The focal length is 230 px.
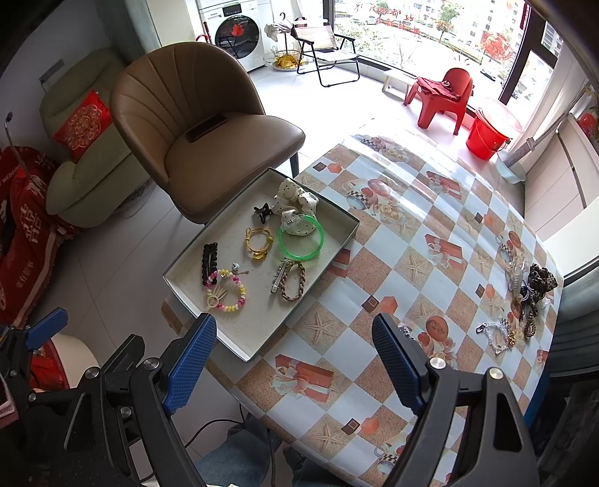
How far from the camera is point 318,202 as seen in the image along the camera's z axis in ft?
1.329

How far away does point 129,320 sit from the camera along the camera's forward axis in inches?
36.89

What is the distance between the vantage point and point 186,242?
1.077m

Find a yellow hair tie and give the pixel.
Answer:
(257, 242)

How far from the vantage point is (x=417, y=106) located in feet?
4.844

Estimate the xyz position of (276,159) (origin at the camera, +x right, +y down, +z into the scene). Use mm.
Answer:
(-53, -307, 689)

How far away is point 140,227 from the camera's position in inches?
44.69

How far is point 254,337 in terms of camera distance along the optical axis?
347 millimetres

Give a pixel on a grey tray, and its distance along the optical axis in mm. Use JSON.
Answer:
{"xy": [258, 337], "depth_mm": 346}

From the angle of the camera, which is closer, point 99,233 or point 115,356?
point 115,356

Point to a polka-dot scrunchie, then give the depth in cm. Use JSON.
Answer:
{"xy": [296, 199], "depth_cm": 41.1}

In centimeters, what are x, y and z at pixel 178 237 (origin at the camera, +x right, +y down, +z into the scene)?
(-59.8, -9.4, 109.2)

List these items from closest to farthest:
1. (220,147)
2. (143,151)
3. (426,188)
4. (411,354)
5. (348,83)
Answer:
1. (411,354)
2. (426,188)
3. (143,151)
4. (220,147)
5. (348,83)

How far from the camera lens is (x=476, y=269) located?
1.207 ft

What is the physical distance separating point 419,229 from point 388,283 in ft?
0.456

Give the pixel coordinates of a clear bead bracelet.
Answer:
(496, 335)

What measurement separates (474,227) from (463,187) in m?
0.112

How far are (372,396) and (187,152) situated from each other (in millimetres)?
882

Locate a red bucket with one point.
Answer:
[487,135]

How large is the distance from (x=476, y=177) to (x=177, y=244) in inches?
49.75

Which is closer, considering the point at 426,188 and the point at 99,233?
the point at 426,188

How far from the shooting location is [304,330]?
0.351m

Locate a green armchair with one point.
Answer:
(75, 157)
